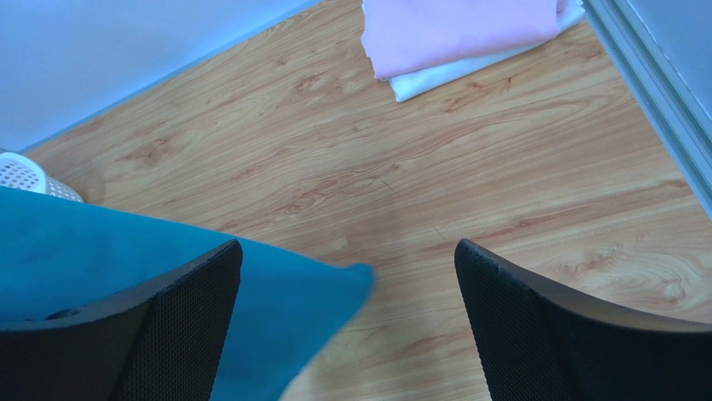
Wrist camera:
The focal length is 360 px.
**Estimate the camera's range to the point at (x=283, y=191).**
Maybe 501 mm.

**The point at (x=499, y=315) and the point at (x=336, y=240): which of them is farther from the lens?**
That would be the point at (x=336, y=240).

**Distance of the point at (x=146, y=287) from the lens?**
The depth is 94 mm.

**Of the two, the point at (x=204, y=267) and the point at (x=325, y=378), which one is farther back?**
The point at (x=325, y=378) lies farther out.

**Determine whether the point at (x=179, y=209) is positioned at a distance of less than 810 mm from the camera. Return a boolean.**
True

**Distance from the point at (x=204, y=267) to the point at (x=499, y=315)?**
It comes to 90 mm.

